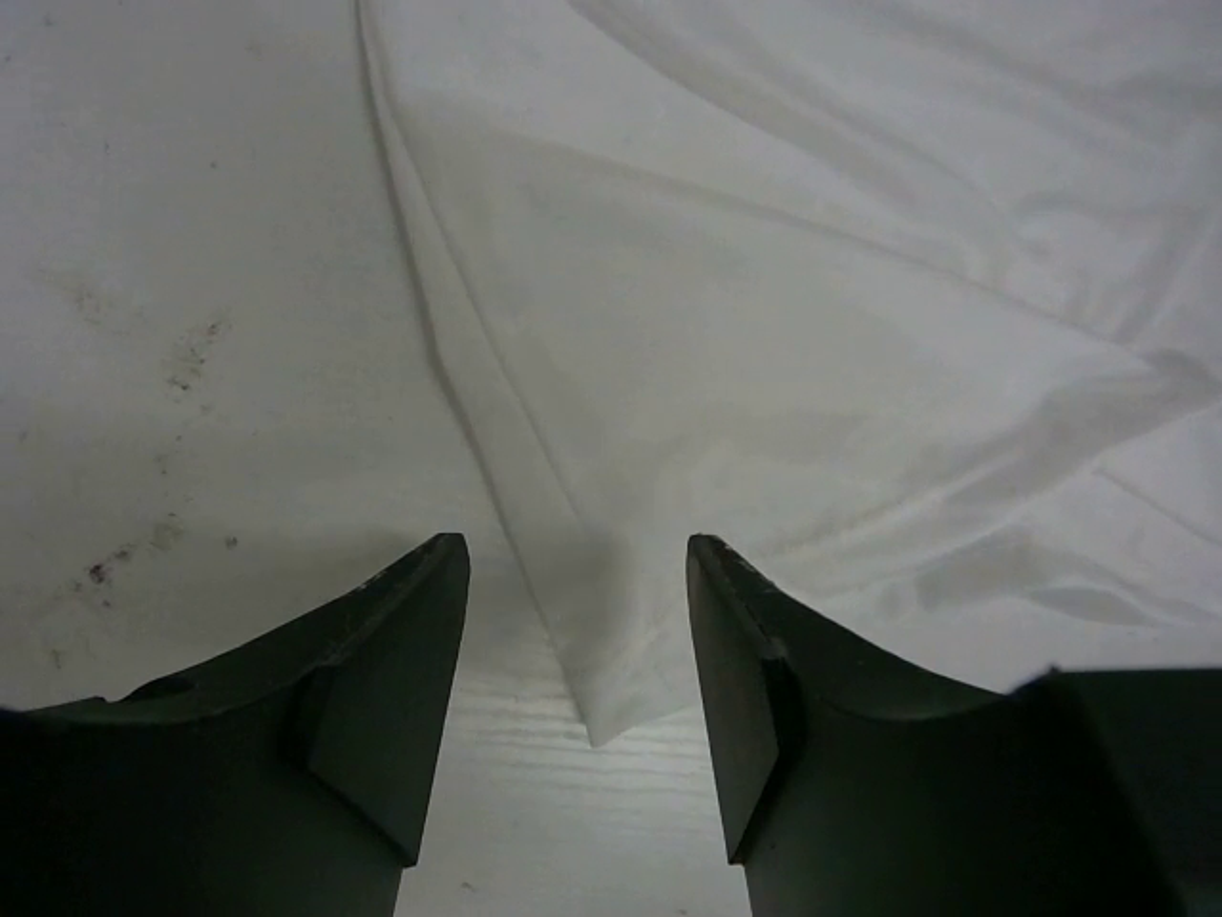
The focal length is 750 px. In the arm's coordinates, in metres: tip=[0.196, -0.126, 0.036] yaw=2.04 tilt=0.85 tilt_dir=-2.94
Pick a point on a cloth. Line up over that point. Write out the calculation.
Cloth: pixel (833, 285)
Going straight down, the gripper lands at: (541, 529)
Offset right in the picture ≈ 0.076 m
Offset up in the picture ≈ 0.060 m
Picture right, in the arm's axes = (cos(yaw), sin(yaw)) = (cos(2.04), sin(2.04)) = (-0.452, 0.892)
Picture up, in the arm's axes = (-sin(yaw), cos(yaw)) = (-0.892, -0.452)
Move = offset right × picture right + offset up × picture up = 0.076 × (-0.452, 0.892) + 0.060 × (-0.892, -0.452) = (-0.088, 0.041) m
New position = tip + move = (0.196, -0.126) + (-0.088, 0.041) = (0.108, -0.085) m
Distance to move = √((-0.088)² + 0.041²) = 0.097 m
Lined up to begin with (within 0.02 m)? 0.097 ≥ 0.02, so no
